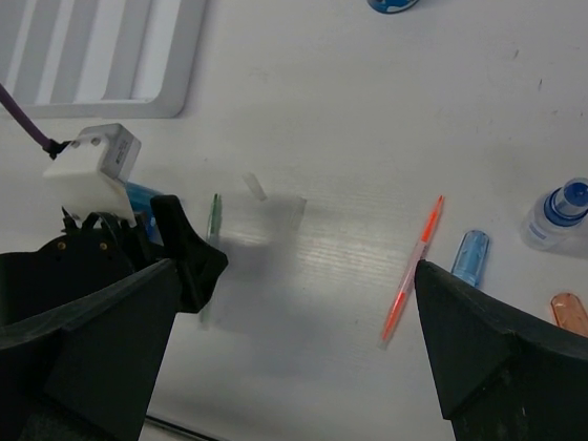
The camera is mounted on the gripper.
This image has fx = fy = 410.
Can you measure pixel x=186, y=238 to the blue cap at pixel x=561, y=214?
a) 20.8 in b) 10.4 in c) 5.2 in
b
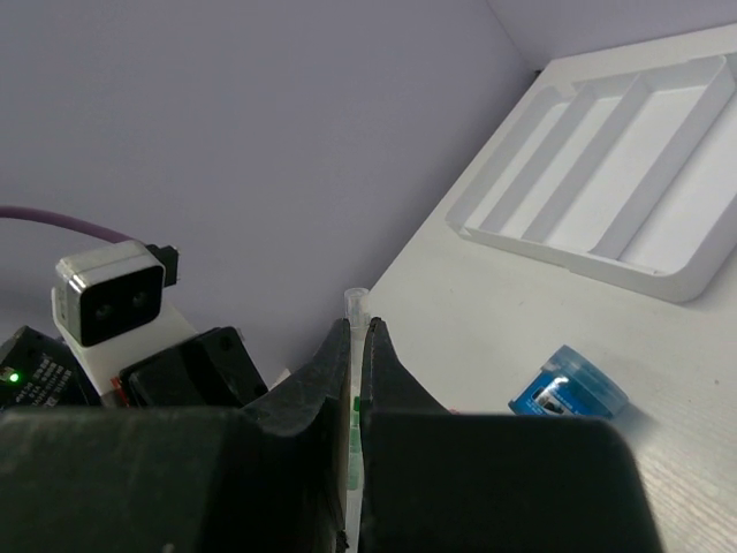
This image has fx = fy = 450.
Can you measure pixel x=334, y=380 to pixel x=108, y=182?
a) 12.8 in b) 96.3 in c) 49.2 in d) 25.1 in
d
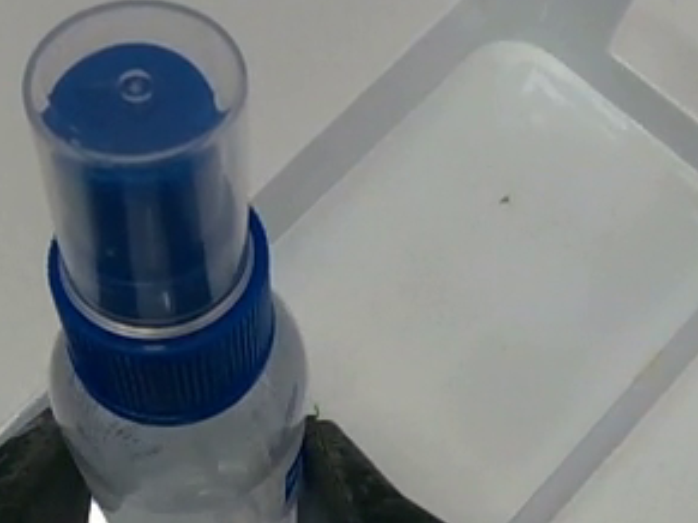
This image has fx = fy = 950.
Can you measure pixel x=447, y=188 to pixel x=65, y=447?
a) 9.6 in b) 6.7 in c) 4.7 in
c
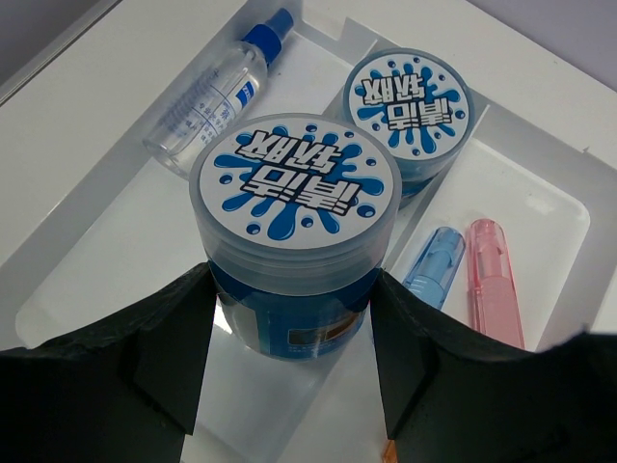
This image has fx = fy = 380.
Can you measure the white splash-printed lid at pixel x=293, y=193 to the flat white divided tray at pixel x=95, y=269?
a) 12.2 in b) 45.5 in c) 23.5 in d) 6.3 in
d
